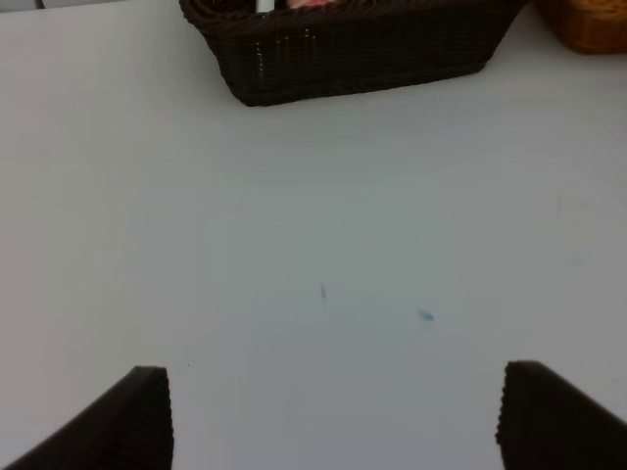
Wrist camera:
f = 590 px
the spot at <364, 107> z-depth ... 548 millimetres.
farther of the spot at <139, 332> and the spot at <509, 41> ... The spot at <509, 41>.
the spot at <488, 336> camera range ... 406 millimetres.
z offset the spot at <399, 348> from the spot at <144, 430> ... 293 millimetres.
